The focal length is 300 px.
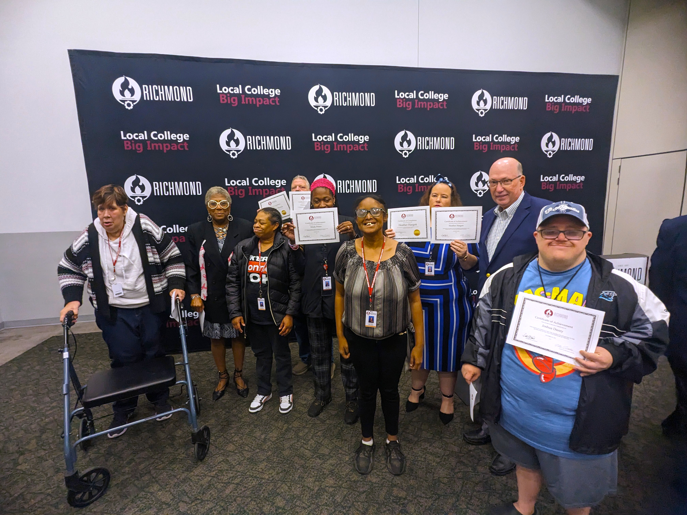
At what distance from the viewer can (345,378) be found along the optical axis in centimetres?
261

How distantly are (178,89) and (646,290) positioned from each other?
457cm

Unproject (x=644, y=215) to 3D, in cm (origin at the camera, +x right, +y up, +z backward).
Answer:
(465, 65, -470)

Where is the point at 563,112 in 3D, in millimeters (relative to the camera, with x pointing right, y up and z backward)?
(3261, 2141, -4508)

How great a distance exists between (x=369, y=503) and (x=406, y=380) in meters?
1.52

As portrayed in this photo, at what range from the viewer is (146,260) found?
7.80 ft

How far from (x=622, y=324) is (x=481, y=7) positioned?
5178mm

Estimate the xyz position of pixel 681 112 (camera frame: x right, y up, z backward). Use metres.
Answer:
(4.77, 2.05, -4.29)

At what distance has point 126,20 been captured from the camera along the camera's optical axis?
12.7 ft

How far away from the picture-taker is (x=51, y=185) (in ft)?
14.3

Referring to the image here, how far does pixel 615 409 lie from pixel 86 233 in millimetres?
3348

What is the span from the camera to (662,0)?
14.3ft

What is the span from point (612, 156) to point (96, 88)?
7.51 metres

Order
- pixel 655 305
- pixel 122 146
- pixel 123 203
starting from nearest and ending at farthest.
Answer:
pixel 655 305
pixel 123 203
pixel 122 146

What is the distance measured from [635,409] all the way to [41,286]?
7.55 meters

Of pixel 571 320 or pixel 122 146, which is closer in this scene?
pixel 571 320

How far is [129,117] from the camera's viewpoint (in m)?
3.60

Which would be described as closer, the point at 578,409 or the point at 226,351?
the point at 578,409

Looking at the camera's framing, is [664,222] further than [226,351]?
No

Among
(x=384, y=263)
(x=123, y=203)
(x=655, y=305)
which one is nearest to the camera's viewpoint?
(x=655, y=305)

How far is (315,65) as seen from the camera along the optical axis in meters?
3.89

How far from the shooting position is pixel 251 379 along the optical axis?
336 cm

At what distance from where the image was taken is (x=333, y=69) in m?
3.93
